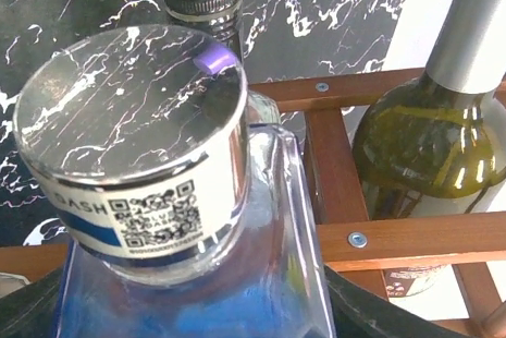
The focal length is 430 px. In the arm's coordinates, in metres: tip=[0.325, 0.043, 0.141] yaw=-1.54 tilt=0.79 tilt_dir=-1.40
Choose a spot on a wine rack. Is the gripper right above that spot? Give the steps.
Wine rack: at (463, 241)
Going straight down, the gripper lands at: (16, 111)
Error right in the picture ≈ 0.092 m
Error up in the picture ≈ -0.017 m
Picture right, in the arm's axes = (cos(yaw), sin(yaw)) = (cos(-1.54), sin(-1.54)) = (0.031, -1.000)
Picture up, in the arm's axes = (-sin(yaw), cos(yaw)) = (1.000, 0.031)
Move = error right * picture right + error up * picture up = 0.092 * (0.031, -1.000) + (-0.017) * (1.000, 0.031) = (-0.014, -0.093) m
New position = tip + move = (0.325, 0.043) + (-0.014, -0.093) = (0.311, -0.050) m
Length of the move = sqrt((-0.014)^2 + (-0.093)^2) = 0.094 m
Lined up (within 0.02 m)? 0.094 >= 0.02, so no
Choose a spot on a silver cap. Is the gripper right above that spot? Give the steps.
Silver cap: at (131, 134)
Going straight down, the gripper lands at: (16, 111)
Error right in the picture ≈ -0.038 m (measured in the arm's xy plane; from this camera angle, the point appears right of the landing spot)
Error up in the picture ≈ 0.081 m (measured in the arm's xy plane; from this camera angle, the point appears below the landing spot)
Picture right, in the arm's axes = (cos(yaw), sin(yaw)) = (cos(-1.54), sin(-1.54)) = (0.031, -1.000)
Picture up, in the arm's axes = (-sin(yaw), cos(yaw)) = (1.000, 0.031)
Move = error right * picture right + error up * picture up = -0.038 * (0.031, -1.000) + 0.081 * (1.000, 0.031) = (0.080, 0.041) m
New position = tip + move = (0.325, 0.043) + (0.080, 0.041) = (0.405, 0.084) m
Length of the move = sqrt(0.080^2 + 0.041^2) = 0.090 m
Lined up (within 0.02 m)? 0.090 >= 0.02, so no
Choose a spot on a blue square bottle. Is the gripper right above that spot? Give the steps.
Blue square bottle: at (194, 325)
Going straight down, the gripper lands at: (16, 111)
Error right in the picture ≈ -0.038 m (measured in the arm's xy plane; from this camera angle, the point appears right of the landing spot)
Error up in the picture ≈ 0.044 m (measured in the arm's xy plane; from this camera angle, the point appears below the landing spot)
Picture right, in the arm's axes = (cos(yaw), sin(yaw)) = (cos(-1.54), sin(-1.54)) = (0.031, -1.000)
Picture up, in the arm's axes = (-sin(yaw), cos(yaw)) = (1.000, 0.031)
Move = error right * picture right + error up * picture up = -0.038 * (0.031, -1.000) + 0.044 * (1.000, 0.031) = (0.043, 0.039) m
New position = tip + move = (0.325, 0.043) + (0.043, 0.039) = (0.368, 0.082) m
Length of the move = sqrt(0.043^2 + 0.039^2) = 0.058 m
Lined up (within 0.02 m)? 0.058 >= 0.02, so no
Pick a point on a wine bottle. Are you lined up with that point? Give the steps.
Wine bottle: at (433, 145)
Going straight down, the gripper lands at: (16, 111)
Error right in the picture ≈ 0.121 m
Error up in the picture ≈ 0.000 m
Picture right, in the arm's axes = (cos(yaw), sin(yaw)) = (cos(-1.54), sin(-1.54)) = (0.031, -1.000)
Picture up, in the arm's axes = (-sin(yaw), cos(yaw)) = (1.000, 0.031)
Move = error right * picture right + error up * picture up = 0.121 * (0.031, -1.000) + 0.000 * (1.000, 0.031) = (0.004, -0.121) m
New position = tip + move = (0.325, 0.043) + (0.004, -0.121) = (0.329, -0.078) m
Length of the move = sqrt(0.004^2 + (-0.121)^2) = 0.121 m
Lined up (within 0.02 m)? 0.121 >= 0.02, so no
